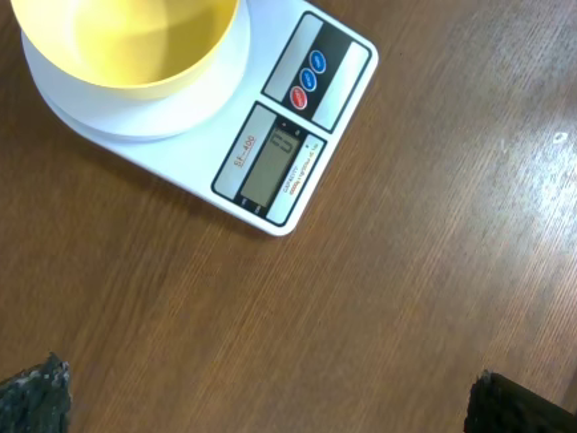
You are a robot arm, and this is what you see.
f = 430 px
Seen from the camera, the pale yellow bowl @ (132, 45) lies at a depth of 264 mm.
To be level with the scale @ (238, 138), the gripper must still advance 214 mm.
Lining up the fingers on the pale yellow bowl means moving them 88 mm to the left and 63 mm up.
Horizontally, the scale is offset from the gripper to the left.
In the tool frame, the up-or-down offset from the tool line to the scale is 7 mm up.
